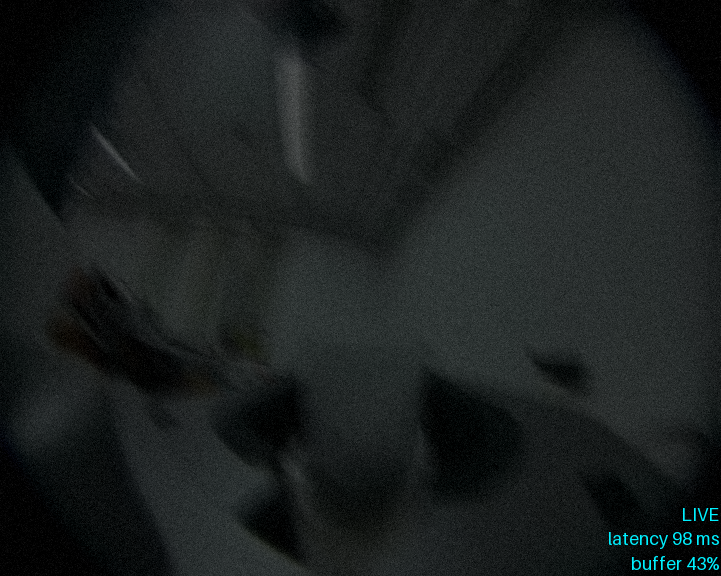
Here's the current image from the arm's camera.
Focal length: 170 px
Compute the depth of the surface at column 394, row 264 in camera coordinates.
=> That's 2.36 m.
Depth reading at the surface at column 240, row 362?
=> Somewhere near 2.08 m.
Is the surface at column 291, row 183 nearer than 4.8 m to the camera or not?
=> Yes.
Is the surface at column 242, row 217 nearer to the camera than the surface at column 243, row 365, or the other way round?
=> Looks like the surface at column 243, row 365.
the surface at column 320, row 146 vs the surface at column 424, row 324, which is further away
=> The surface at column 320, row 146 is more distant.
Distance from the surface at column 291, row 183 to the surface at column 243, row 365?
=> It's about 2.71 m.
